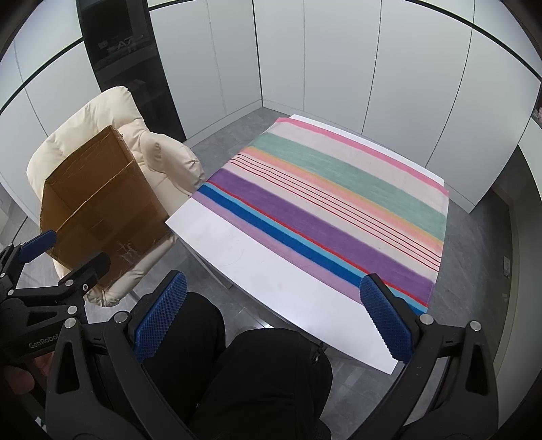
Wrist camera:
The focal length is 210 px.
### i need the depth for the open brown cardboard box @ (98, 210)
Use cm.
28.1 cm

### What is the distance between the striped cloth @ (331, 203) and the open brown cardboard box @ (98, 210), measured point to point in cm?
46.9 cm

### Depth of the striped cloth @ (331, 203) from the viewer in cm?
43.4 cm

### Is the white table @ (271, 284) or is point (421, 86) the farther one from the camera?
point (421, 86)

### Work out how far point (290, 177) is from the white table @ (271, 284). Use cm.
25.4 cm

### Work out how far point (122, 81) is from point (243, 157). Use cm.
91.3 cm

